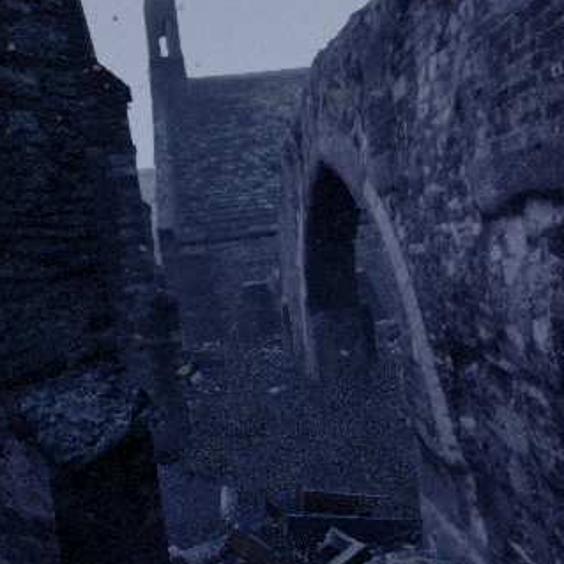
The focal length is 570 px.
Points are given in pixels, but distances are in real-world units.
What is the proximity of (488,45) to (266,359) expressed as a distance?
9.96m

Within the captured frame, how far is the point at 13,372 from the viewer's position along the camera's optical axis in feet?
7.49

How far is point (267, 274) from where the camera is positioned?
638 inches

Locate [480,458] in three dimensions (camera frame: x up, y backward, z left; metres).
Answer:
(-1.07, -3.78, -1.19)

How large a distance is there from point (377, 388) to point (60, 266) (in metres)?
7.51

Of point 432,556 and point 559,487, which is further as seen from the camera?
point 432,556

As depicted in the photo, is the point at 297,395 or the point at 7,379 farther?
the point at 297,395

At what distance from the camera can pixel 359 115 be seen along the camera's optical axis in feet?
16.6

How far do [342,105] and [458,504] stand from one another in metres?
3.49

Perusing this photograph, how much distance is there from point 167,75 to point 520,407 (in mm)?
19998

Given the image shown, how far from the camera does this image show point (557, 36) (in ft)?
7.67

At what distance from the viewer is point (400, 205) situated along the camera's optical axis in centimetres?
427

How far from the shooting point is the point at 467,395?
150 inches

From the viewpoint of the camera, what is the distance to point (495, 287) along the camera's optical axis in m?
3.17

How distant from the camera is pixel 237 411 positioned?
8445 mm

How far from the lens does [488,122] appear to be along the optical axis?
293cm

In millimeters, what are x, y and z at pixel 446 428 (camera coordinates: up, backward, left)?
(-956, -4055, -1064)

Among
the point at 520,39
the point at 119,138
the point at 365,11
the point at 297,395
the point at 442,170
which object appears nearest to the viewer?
the point at 520,39

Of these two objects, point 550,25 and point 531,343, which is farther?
point 531,343

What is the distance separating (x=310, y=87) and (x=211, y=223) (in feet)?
31.4

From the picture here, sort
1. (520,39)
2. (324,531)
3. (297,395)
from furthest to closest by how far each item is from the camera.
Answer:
(297,395) > (324,531) > (520,39)

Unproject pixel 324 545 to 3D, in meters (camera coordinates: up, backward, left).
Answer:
(-2.07, -4.78, -0.30)

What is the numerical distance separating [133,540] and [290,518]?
2432mm
